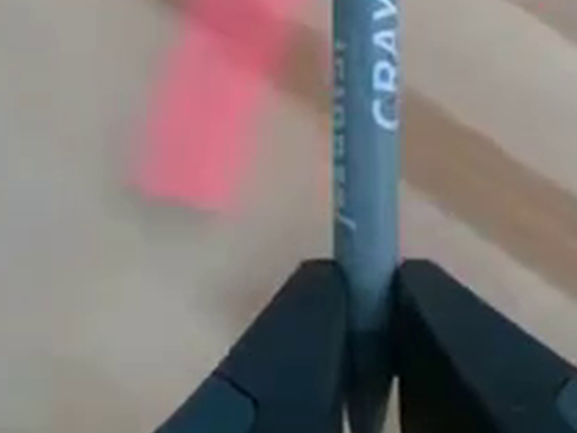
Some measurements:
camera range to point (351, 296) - 10.1cm
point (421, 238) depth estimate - 17.1cm
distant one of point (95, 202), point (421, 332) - point (95, 202)
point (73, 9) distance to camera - 18.2cm
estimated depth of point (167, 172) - 17.5cm
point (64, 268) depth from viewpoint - 17.2cm
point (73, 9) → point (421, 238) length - 8.5cm
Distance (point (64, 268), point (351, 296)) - 8.7cm
